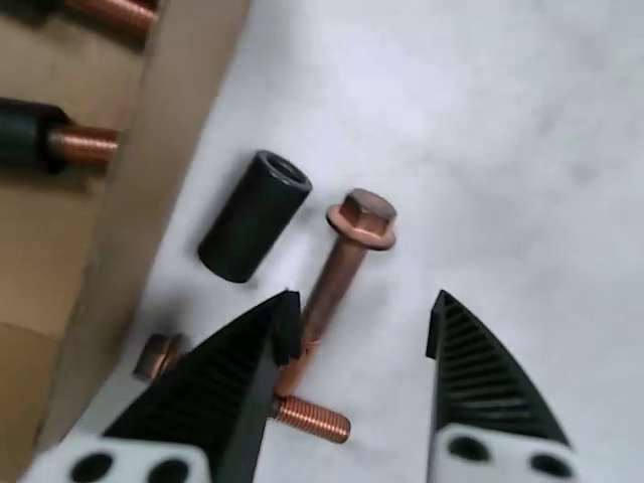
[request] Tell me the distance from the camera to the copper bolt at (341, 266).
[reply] I'd estimate 13.2 cm.
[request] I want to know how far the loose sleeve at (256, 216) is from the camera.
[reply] It's about 12.3 cm away.
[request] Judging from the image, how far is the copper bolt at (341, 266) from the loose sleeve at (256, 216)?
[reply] Roughly 2.9 cm in a straight line.
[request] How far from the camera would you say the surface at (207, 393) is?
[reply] The depth is 9.3 cm.
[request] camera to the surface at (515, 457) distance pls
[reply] It's roughly 7.3 cm from the lens.
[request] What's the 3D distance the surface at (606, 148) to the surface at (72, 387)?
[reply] About 15.9 cm apart.
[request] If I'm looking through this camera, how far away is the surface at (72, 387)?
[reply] About 12.0 cm.
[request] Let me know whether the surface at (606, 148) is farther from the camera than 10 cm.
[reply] Yes.
